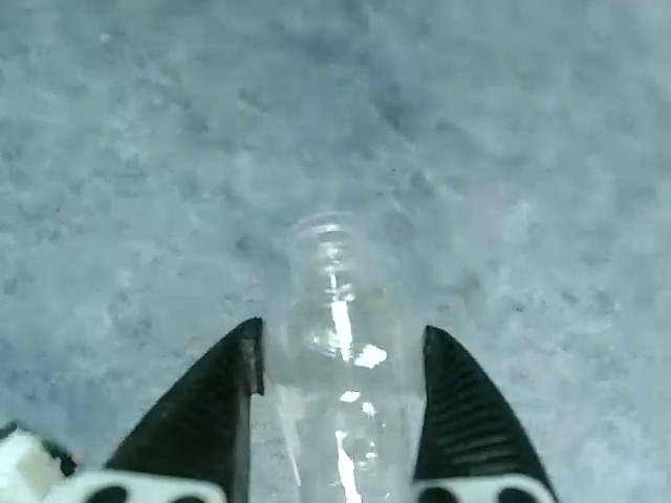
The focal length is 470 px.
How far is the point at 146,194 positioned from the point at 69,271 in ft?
0.135

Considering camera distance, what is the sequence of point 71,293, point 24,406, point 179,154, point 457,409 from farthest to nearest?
point 24,406
point 71,293
point 179,154
point 457,409

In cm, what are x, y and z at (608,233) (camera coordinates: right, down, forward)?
(6.5, -0.5, 11.8)

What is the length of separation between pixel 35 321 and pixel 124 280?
41 mm

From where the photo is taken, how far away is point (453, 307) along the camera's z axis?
0.134m

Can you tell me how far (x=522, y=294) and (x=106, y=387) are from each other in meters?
0.144

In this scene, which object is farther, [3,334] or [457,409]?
[3,334]

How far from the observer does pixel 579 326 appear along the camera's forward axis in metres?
0.133

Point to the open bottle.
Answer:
(339, 263)

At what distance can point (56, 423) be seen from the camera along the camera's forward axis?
182 millimetres

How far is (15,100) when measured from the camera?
0.121 meters

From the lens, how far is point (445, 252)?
12.6 centimetres

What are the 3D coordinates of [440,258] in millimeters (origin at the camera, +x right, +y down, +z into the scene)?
(25, 2, 128)

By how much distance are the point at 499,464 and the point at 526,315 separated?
6.3 cm

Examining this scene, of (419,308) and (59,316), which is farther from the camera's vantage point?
(59,316)

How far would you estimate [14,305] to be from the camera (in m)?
0.156

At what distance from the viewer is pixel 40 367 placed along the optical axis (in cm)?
16.8

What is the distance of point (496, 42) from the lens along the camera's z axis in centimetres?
10.0
